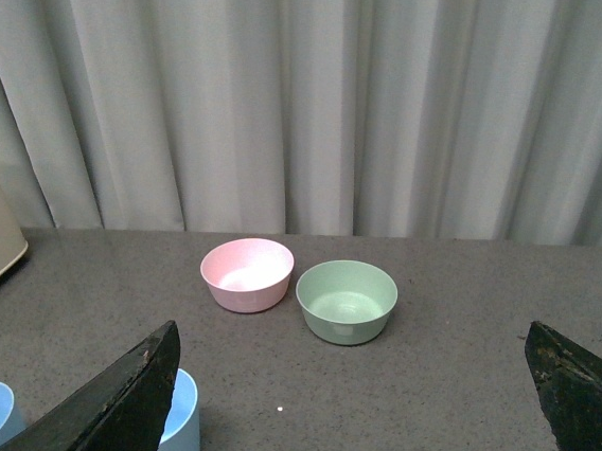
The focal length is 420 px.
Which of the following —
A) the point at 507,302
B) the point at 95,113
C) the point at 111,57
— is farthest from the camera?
the point at 95,113

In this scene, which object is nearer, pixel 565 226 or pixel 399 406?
pixel 399 406

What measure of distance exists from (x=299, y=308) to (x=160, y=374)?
456 millimetres

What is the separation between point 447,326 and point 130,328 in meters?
0.384

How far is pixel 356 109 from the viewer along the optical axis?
0.627 metres

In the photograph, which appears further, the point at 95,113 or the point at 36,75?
the point at 95,113

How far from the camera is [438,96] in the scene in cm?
60.8

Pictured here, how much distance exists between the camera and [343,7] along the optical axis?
539 millimetres

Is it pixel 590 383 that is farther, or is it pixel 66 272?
pixel 66 272

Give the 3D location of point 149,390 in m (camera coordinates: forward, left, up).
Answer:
(0.083, 0.030, -0.033)

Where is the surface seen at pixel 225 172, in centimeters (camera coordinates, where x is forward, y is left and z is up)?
(66.8, 11.9, 8.4)

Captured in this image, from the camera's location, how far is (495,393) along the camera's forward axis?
16.34 inches

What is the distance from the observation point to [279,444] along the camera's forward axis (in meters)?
0.372

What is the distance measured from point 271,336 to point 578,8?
582 mm

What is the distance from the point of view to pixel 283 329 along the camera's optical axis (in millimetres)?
502

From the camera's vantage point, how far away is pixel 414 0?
1.805 feet

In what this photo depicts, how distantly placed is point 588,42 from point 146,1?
60.0cm

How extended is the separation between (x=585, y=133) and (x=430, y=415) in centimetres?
47.6

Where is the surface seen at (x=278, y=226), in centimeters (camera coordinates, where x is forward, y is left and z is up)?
(72.0, 3.8, -0.1)

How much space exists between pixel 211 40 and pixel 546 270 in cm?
57.6

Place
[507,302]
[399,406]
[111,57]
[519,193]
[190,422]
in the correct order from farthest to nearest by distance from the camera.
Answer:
1. [519,193]
2. [111,57]
3. [507,302]
4. [399,406]
5. [190,422]

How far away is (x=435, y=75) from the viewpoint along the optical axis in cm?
58.5

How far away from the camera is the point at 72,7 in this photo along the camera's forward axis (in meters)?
0.547
